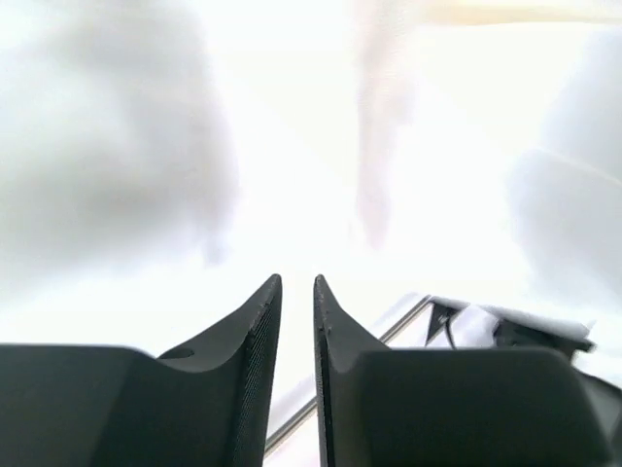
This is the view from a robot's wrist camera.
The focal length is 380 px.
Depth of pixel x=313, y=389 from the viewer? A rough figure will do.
I'd estimate 39 centimeters.
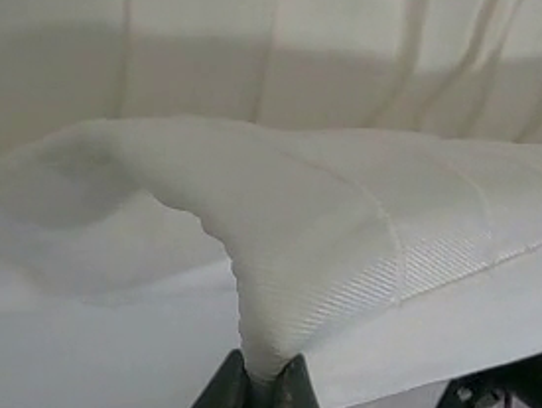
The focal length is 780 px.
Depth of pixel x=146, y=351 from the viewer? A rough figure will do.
I'd estimate 29 centimeters.
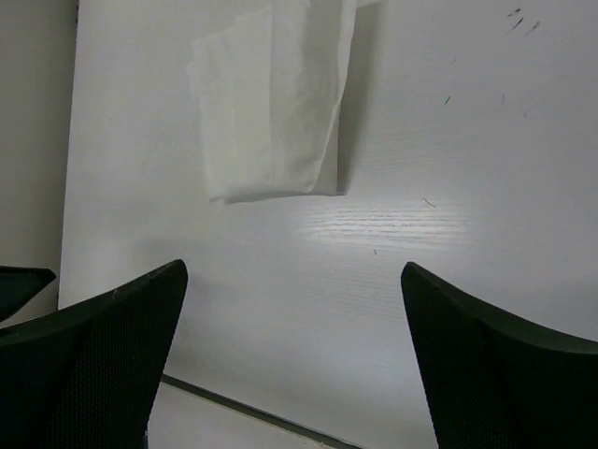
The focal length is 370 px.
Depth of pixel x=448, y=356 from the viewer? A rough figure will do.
I'd estimate 10 centimeters.
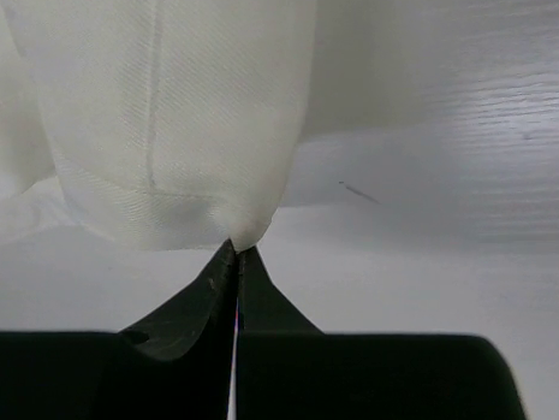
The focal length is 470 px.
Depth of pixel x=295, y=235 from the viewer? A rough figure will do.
I'd estimate 19 centimeters.
